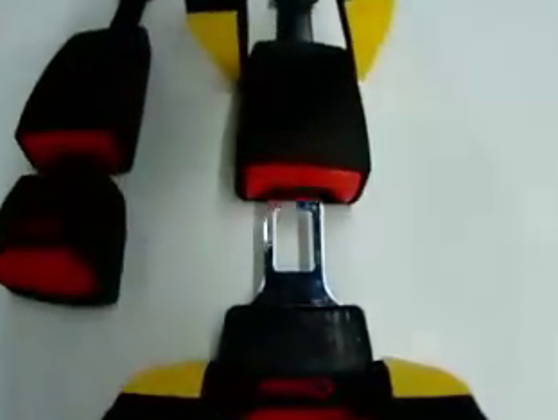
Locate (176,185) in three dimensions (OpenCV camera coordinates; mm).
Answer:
(-43, -10, 156)

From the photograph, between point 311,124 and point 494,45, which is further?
point 494,45

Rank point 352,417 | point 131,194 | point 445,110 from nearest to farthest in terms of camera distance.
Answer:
1. point 352,417
2. point 131,194
3. point 445,110

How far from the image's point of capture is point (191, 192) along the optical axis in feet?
0.509

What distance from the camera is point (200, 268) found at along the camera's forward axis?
144mm

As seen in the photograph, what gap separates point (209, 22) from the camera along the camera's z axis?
0.441 feet

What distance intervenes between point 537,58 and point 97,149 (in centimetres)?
28.4

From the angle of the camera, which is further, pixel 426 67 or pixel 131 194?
pixel 426 67

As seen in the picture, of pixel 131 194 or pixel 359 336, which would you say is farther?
pixel 131 194

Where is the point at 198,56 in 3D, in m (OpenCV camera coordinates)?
(-0.042, -0.080, 0.184)

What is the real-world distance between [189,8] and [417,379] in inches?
5.84

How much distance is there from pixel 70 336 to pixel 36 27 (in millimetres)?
197

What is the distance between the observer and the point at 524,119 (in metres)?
0.188

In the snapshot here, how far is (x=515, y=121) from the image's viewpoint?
0.186m

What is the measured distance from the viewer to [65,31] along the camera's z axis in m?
0.190

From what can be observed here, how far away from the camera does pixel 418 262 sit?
0.493 ft

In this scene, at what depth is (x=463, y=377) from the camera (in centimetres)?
13.2

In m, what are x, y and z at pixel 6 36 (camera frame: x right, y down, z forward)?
(-0.186, -0.116, 0.189)

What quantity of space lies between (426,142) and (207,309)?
0.126 metres

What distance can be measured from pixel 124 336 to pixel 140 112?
0.303 ft

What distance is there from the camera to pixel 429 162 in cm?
16.9

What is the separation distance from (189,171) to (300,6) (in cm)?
11.6

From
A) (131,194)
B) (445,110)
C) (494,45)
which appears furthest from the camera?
(494,45)
